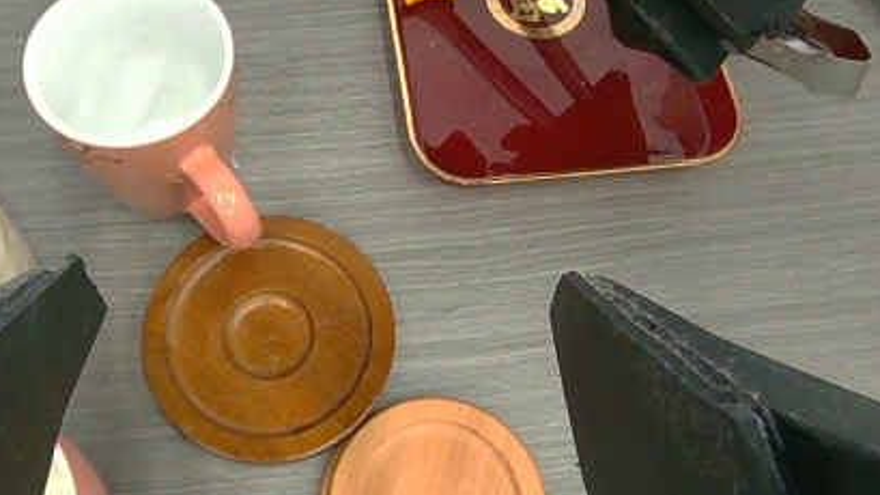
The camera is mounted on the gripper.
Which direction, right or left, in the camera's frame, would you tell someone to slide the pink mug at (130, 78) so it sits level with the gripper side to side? right
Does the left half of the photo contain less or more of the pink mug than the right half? more
